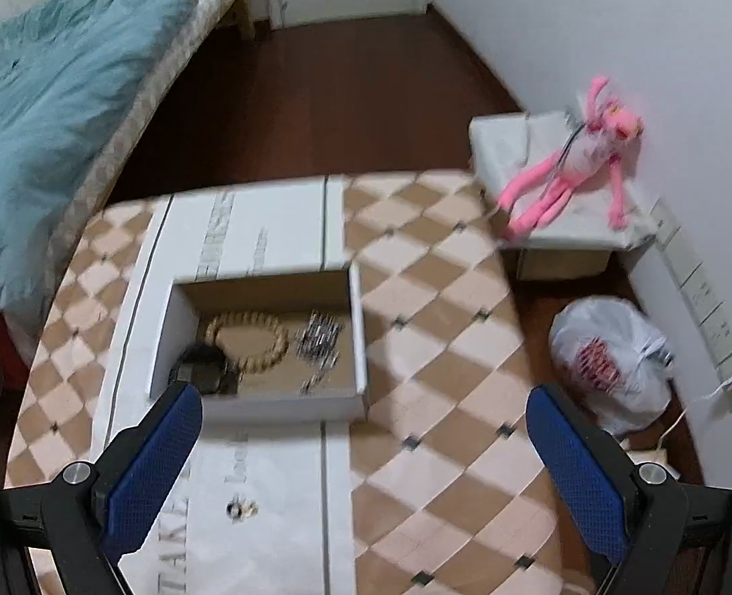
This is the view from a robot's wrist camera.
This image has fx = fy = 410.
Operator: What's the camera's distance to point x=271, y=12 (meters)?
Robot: Its depth is about 1.945 meters.
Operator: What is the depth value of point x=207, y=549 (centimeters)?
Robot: 29.2 centimeters from the camera.
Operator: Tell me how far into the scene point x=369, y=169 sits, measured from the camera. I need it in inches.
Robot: The depth is 48.6 inches.
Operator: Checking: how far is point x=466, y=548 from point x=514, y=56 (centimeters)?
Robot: About 144.6 centimeters.
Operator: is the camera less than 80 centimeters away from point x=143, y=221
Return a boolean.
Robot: True
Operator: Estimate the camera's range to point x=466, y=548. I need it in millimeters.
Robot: I'd estimate 286 millimeters.
